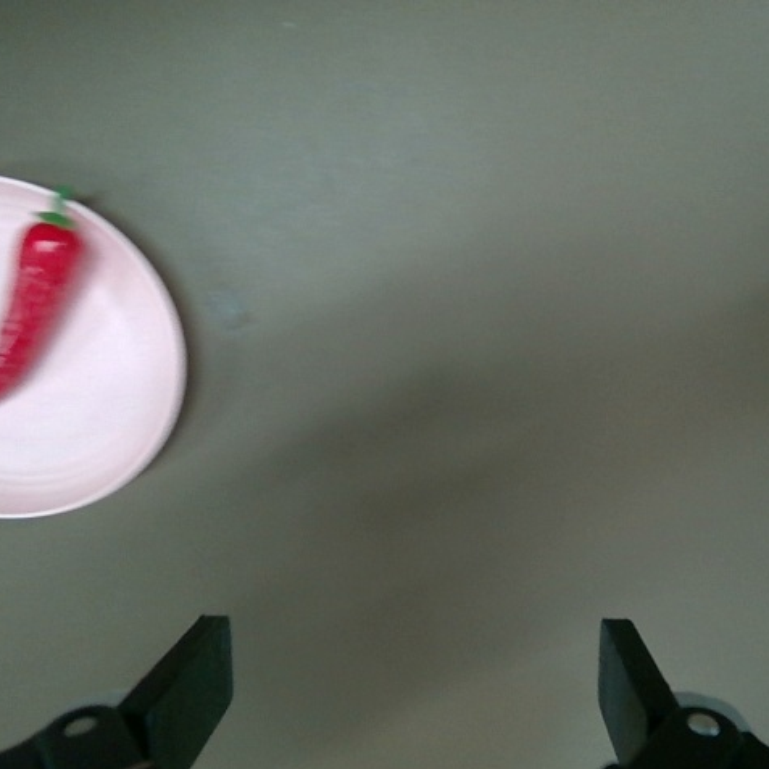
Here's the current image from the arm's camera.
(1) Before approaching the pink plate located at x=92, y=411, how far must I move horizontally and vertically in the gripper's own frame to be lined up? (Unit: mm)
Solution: left: 220 millimetres; up: 31 millimetres
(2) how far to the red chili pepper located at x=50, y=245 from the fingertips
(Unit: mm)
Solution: 312 millimetres
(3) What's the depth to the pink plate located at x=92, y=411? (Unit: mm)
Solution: 391 millimetres
